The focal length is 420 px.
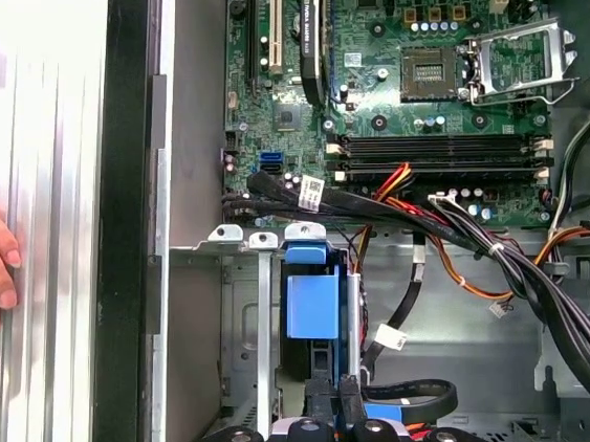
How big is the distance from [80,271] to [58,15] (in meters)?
0.230

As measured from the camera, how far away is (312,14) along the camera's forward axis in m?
0.259

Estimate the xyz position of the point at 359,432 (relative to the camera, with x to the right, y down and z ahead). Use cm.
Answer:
(1.7, 5.6, 10.7)

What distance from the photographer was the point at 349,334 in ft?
0.588

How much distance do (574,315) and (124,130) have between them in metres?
0.236

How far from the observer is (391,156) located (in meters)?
0.303

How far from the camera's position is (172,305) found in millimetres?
228

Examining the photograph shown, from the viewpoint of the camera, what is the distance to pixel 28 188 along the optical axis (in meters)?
0.366

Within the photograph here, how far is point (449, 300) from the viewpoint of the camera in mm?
314

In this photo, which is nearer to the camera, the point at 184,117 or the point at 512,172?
the point at 184,117

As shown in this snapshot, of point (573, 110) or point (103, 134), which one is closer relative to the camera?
point (103, 134)

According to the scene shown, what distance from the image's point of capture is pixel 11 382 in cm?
35.1

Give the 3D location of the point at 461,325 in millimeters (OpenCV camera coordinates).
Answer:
(128, 80, 311)

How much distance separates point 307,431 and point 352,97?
26.3 centimetres

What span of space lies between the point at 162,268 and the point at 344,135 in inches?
7.16

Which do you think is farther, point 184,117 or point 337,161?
point 337,161

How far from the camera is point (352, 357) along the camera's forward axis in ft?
0.583

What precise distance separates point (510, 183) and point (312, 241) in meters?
0.201

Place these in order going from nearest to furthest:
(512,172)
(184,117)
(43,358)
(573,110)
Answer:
(184,117)
(512,172)
(573,110)
(43,358)

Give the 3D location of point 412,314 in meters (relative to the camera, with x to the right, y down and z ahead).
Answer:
(0.091, 0.072, 0.316)

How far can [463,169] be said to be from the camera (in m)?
0.280

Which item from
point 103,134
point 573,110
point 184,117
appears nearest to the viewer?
point 103,134

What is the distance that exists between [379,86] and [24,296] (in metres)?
0.342
